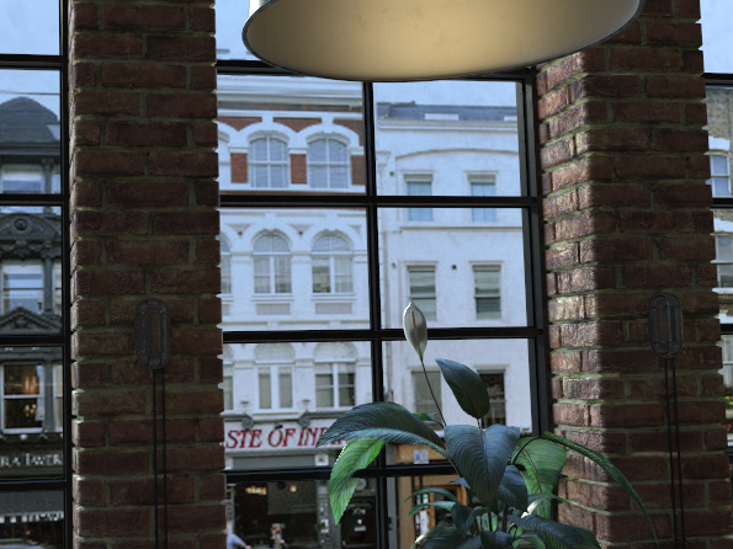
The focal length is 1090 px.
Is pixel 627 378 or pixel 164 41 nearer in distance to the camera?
pixel 164 41

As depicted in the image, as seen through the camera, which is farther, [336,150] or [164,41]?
[336,150]

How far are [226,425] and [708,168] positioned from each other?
1326mm

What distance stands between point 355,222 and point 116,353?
30.6 inches

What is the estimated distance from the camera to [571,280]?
2768 mm

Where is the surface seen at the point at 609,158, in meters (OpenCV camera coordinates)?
(0.57, -0.28, 2.70)

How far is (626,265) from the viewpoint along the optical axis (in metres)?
2.68

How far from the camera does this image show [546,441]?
2.73 m

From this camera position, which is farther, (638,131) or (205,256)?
(638,131)

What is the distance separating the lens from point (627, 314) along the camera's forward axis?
2.67m

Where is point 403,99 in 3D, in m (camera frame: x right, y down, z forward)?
(0.09, -0.46, 2.87)

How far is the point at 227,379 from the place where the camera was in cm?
265

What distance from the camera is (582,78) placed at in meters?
2.72

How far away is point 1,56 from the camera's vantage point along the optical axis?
2.52 m

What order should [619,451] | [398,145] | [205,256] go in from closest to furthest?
[205,256] → [619,451] → [398,145]

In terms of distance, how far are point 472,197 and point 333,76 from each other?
119 centimetres

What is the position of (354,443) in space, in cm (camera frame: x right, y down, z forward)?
(-3, 40, 261)

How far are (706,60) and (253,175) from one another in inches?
52.1

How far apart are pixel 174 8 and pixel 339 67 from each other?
2.72 feet

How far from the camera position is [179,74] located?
239 centimetres

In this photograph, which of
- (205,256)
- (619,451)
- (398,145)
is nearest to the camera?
(205,256)

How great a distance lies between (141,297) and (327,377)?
60cm

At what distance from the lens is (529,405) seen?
289 cm
